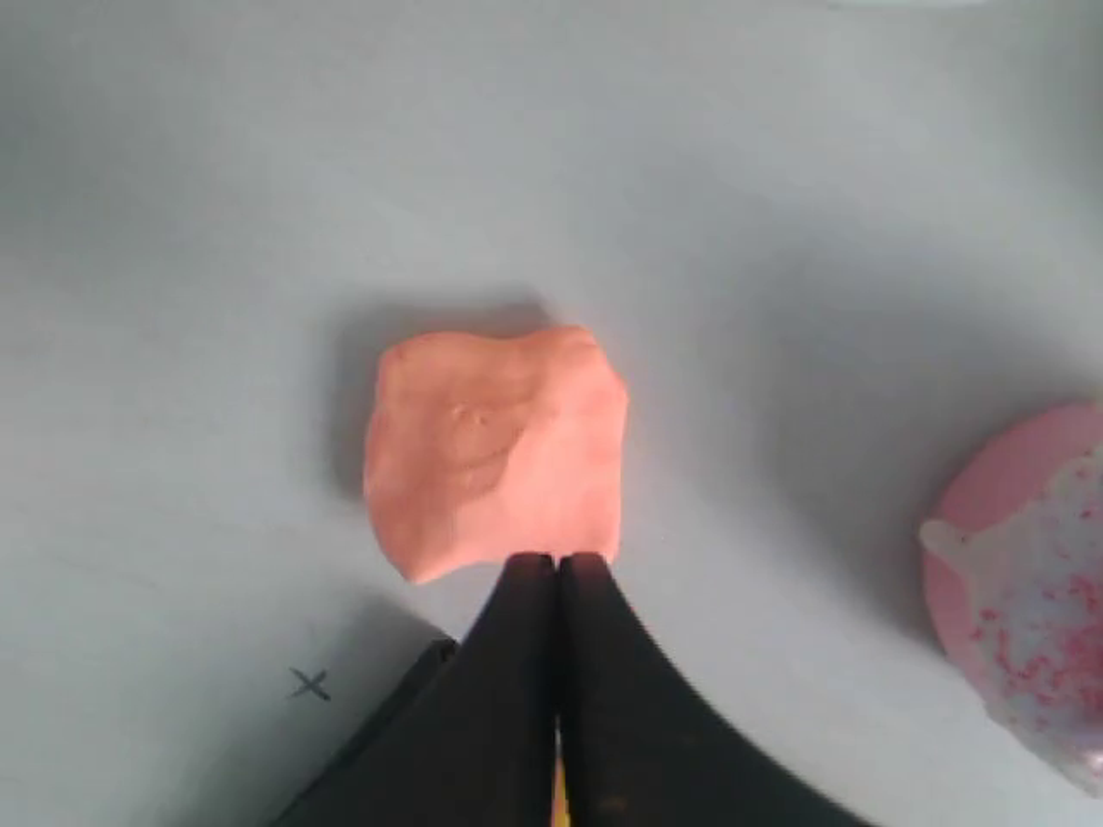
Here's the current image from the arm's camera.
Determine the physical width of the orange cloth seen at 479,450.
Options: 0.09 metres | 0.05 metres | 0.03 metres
0.05 metres
